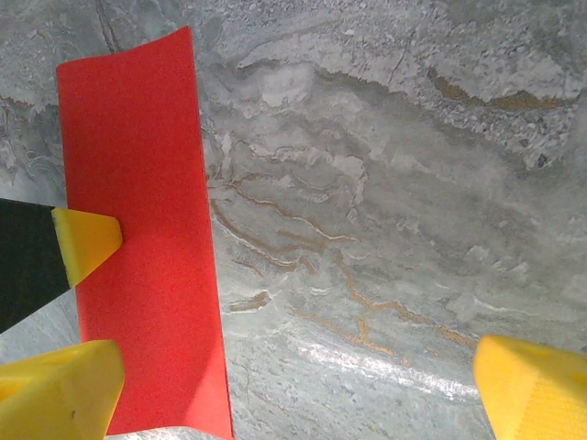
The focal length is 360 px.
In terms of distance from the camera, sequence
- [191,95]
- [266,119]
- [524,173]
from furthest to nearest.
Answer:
[191,95] → [266,119] → [524,173]

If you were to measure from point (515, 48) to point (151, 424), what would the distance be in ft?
0.78

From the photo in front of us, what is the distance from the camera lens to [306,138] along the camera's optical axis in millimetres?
138

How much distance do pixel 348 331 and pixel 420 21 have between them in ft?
0.35

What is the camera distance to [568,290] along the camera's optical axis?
0.10m

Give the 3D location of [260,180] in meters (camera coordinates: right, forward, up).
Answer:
(-0.014, 0.151, 0.017)

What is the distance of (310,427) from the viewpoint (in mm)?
144

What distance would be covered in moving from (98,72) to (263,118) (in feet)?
0.41

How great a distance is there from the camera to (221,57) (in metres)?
0.16

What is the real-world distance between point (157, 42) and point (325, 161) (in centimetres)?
11.7

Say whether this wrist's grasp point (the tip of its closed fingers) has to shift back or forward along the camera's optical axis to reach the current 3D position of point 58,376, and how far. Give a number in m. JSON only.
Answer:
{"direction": "back", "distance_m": 0.022}

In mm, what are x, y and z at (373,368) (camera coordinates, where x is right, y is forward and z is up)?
(28, 128, -53)

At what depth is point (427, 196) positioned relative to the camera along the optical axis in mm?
115

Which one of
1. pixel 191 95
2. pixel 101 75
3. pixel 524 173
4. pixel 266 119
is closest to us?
pixel 524 173

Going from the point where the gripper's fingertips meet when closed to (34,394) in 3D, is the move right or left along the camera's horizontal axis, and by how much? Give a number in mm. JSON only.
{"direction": "left", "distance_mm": 49}

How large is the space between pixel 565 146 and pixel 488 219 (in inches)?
1.07

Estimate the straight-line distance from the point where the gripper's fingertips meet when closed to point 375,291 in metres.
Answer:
0.04

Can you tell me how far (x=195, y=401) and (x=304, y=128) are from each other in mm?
145

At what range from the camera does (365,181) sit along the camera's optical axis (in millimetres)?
126

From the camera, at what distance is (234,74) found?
156mm

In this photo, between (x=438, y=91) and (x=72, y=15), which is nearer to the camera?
(x=438, y=91)

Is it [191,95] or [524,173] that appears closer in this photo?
[524,173]

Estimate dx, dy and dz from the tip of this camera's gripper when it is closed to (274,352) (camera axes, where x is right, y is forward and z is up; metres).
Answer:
(-0.010, 0.058, -0.021)

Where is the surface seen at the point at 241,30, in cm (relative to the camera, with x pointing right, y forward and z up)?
(-2.3, 15.2, 8.1)

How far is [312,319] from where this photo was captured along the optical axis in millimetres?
141

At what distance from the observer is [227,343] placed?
0.546ft
